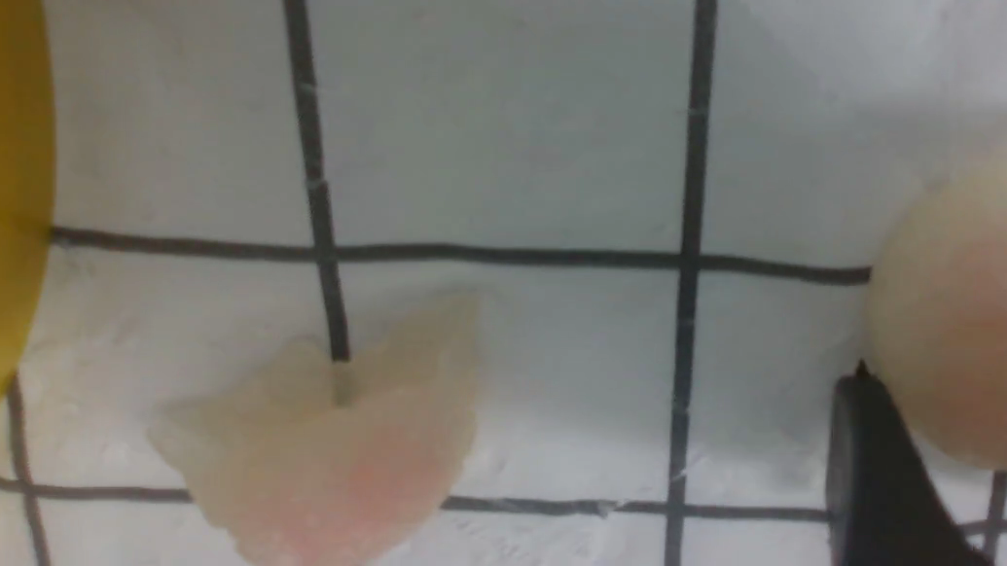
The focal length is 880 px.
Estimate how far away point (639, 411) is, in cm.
12.7
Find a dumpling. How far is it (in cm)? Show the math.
Pixel: (319, 455)
Endpoints: (206, 519), (476, 374)
Apparent size = sqrt((476 - 206)^2 + (519 - 374)^2) = 306 px
True size ≈ 4.4 cm
Distance = focal length * true size / apparent size = 880 * 4.4 / 306 = 12.7 cm
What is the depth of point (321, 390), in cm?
12.3
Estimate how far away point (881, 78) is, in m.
0.110
